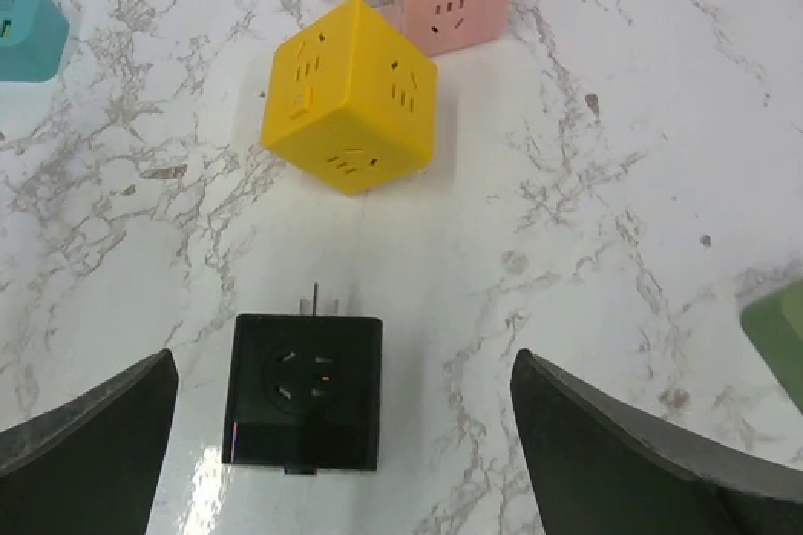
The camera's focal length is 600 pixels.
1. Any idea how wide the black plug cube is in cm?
The black plug cube: about 5.7 centimeters.
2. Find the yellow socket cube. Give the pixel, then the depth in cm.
[350, 95], 24.4 centimeters
